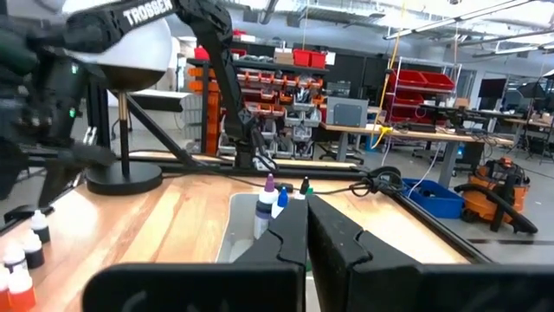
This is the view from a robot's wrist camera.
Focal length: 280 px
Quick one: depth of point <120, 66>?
Point <120, 66> sits about 0.50 meters away.

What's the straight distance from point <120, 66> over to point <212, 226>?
My estimate is 0.33 meters.

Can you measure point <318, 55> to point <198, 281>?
approx 2.31 meters

